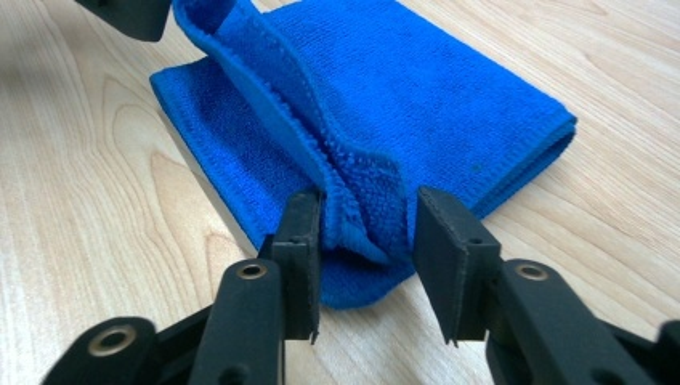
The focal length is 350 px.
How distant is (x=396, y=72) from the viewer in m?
0.169

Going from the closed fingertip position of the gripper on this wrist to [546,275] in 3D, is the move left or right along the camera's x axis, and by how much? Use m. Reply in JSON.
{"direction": "right", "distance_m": 0.030}

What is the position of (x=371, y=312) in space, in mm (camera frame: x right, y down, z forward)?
(11, 43, 124)

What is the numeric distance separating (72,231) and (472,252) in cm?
15.5

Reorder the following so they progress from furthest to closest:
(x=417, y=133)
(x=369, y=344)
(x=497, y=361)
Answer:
1. (x=417, y=133)
2. (x=369, y=344)
3. (x=497, y=361)

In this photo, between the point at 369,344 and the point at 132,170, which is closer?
the point at 369,344

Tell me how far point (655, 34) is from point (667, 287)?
0.175 metres

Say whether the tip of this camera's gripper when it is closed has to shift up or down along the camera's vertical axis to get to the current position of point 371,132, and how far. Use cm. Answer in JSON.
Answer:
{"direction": "up", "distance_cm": 3.3}

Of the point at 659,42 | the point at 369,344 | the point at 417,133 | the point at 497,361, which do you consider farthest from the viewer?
the point at 659,42

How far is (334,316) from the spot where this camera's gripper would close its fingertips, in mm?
39

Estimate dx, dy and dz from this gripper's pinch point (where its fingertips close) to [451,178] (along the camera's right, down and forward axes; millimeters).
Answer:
(34, -12, 22)

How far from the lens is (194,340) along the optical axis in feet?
0.208

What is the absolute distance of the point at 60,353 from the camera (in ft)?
0.384

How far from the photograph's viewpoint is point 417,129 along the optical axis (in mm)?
151

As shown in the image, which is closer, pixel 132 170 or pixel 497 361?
pixel 497 361

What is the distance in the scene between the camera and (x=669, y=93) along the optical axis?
0.606 feet

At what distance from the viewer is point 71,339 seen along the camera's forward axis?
0.119m

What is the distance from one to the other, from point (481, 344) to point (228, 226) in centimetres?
10.4

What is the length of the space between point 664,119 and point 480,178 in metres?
0.123

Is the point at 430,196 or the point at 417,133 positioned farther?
the point at 417,133

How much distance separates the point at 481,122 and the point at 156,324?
0.146 m

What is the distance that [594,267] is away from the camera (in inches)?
5.20

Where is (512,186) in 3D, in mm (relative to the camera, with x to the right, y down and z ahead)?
(72, -2, 144)

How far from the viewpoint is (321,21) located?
0.603 feet

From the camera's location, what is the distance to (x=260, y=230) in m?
0.113

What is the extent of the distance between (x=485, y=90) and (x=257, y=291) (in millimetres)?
135

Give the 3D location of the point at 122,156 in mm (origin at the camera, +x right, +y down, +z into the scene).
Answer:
(-103, -17, 165)
